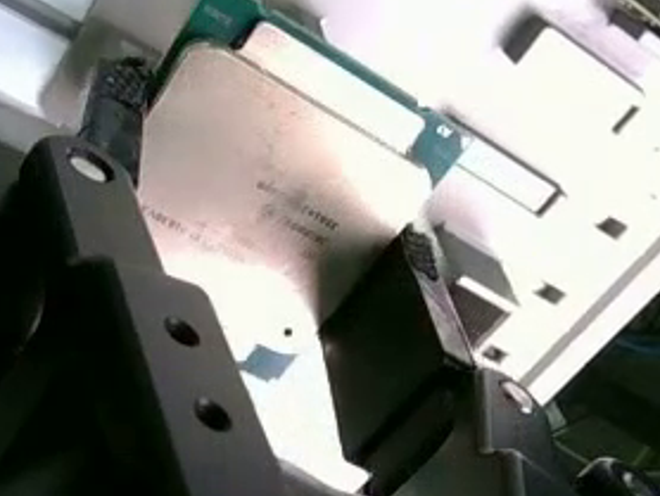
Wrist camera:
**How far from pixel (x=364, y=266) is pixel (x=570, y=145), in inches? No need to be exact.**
Measured in 3D, the distance from pixel (x=570, y=145) to pixel (x=364, y=266) is 11 in.

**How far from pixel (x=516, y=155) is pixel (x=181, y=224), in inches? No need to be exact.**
Measured in 3D, the distance from pixel (x=181, y=224) to pixel (x=516, y=155) is 11 in.

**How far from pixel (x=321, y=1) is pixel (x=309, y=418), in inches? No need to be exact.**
Measured in 3D, the distance from pixel (x=309, y=418) to pixel (x=321, y=1) is 8 in.

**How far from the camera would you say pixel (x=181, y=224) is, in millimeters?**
Relative to the camera, pixel (x=181, y=224) sits at a depth of 147 mm.

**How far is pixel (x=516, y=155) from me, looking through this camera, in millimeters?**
The distance from the camera to pixel (x=516, y=155) is 407 mm.

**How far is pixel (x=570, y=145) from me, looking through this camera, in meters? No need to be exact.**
In this image, the depth of pixel (x=570, y=145) is roughly 0.41 m.

